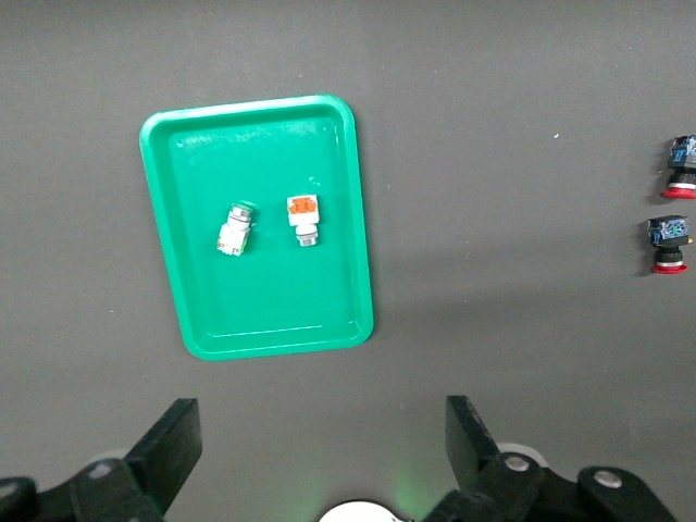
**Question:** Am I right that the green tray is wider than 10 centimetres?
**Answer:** yes

